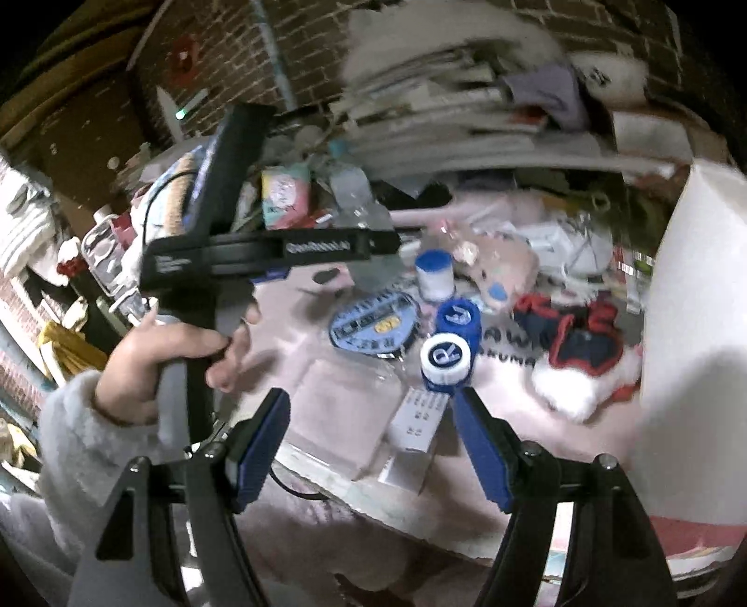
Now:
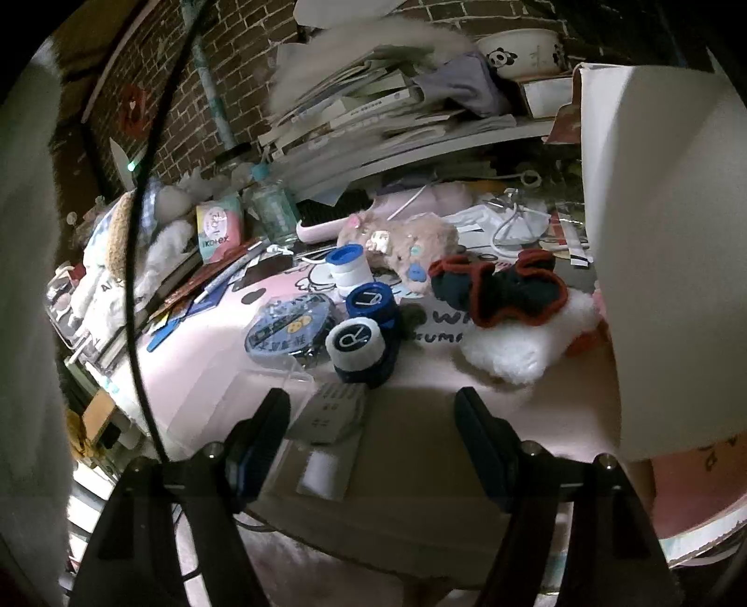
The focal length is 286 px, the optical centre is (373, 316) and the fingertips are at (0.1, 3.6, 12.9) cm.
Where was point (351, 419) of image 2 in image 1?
[436, 429]
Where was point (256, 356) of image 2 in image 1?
[341, 349]
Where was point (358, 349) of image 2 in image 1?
[451, 367]
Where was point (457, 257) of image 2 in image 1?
[541, 295]
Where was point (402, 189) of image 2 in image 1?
[480, 189]
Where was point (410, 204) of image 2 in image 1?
[489, 211]
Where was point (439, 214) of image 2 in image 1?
[515, 224]
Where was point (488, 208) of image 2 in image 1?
[561, 227]
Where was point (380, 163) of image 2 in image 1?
[463, 162]
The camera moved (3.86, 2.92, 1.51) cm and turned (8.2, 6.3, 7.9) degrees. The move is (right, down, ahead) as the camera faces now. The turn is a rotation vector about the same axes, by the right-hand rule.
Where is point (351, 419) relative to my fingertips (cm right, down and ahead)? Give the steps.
Match in image 1: (436, 429)
Lens distortion: too large to triangulate
Depth ≈ 12.4 cm
Right of the camera ≈ -1.0 cm
Down from the camera ≈ 4.7 cm
Offset = (right, down, depth) - fingertips = (-1.0, 4.7, 12.4) - (0.1, 3.6, 12.9) = (-1.1, 1.1, -0.5) cm
Between the fingers? yes
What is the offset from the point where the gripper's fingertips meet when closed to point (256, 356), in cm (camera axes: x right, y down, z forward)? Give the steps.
Match in image 1: (341, 349)
Lens distortion: too large to triangulate
Depth ≈ 17.4 cm
Right of the camera ≈ -7.6 cm
Down from the camera ≈ 2.6 cm
Offset = (right, down, depth) - fingertips = (-7.6, 2.6, 17.4) - (0.1, 3.6, 12.9) = (-7.7, -1.0, 4.5) cm
Between the fingers? no
